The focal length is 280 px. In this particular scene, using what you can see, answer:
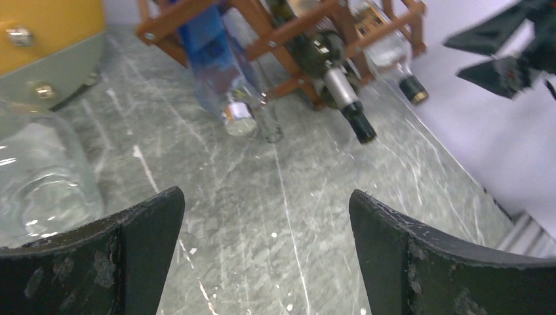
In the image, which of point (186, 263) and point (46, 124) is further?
point (186, 263)

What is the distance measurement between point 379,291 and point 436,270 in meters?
0.04

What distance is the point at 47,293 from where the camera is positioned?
61mm

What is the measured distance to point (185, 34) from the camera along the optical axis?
0.35 metres

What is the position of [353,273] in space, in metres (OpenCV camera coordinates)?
(0.110, 0.166, 0.410)

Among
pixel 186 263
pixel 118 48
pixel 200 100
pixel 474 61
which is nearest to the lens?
pixel 200 100

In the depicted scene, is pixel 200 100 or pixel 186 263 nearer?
pixel 200 100

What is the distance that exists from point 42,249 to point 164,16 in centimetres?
30.4

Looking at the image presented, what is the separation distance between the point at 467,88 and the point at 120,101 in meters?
0.70

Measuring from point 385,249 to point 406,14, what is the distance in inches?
18.04

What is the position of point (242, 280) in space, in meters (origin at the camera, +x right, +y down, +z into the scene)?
(-0.044, 0.153, 0.357)

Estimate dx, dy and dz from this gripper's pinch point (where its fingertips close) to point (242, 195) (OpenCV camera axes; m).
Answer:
(-0.045, 0.037, 0.271)

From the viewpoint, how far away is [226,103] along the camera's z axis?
31.2cm

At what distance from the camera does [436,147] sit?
0.64m

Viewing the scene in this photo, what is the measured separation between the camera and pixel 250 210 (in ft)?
1.35

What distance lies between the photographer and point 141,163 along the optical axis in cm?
39.8

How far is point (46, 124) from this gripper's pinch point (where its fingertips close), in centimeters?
22.0

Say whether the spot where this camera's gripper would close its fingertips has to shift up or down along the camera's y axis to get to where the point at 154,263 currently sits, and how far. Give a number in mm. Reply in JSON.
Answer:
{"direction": "down", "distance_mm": 24}

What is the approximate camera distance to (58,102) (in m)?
0.38

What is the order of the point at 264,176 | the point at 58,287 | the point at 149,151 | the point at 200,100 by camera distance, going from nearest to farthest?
the point at 58,287, the point at 200,100, the point at 149,151, the point at 264,176

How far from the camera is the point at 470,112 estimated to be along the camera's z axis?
0.64 m

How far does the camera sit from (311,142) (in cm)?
52.4

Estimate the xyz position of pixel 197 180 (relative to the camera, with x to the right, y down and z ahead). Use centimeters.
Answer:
(-11.7, 3.0, 41.1)

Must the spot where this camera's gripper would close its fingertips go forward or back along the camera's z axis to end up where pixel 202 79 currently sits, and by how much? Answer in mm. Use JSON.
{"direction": "forward", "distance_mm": 174}

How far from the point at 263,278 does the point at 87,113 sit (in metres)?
0.35

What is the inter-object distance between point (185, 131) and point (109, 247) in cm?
38.5

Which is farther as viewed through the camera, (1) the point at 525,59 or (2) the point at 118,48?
(2) the point at 118,48
